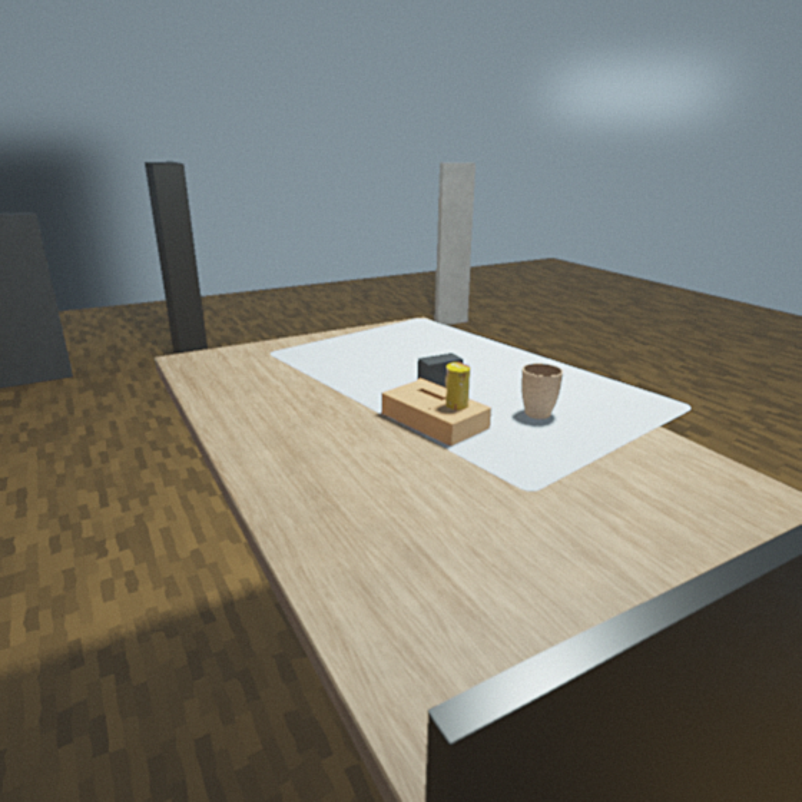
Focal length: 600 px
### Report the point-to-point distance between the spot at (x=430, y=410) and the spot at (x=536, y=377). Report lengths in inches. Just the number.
6.5

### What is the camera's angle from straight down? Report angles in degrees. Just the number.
66

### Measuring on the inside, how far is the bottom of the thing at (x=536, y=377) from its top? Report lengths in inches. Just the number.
2.6

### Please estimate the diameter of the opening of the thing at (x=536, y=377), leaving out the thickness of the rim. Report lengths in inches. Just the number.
2.3

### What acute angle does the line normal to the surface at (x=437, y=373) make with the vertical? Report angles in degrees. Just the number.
90

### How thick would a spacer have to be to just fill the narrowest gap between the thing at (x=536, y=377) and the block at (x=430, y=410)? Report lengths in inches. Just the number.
2.7

